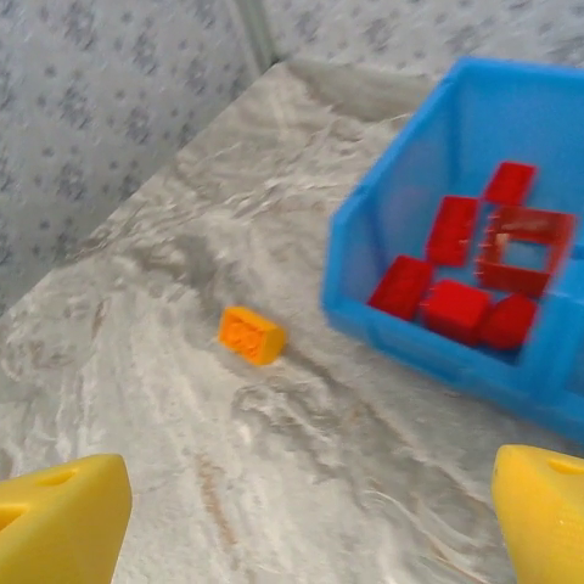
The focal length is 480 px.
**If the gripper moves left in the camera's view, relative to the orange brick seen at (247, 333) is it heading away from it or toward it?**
Toward it

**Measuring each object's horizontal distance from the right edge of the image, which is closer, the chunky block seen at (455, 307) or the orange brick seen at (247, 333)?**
The chunky block

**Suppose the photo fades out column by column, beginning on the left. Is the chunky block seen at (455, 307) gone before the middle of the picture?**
No

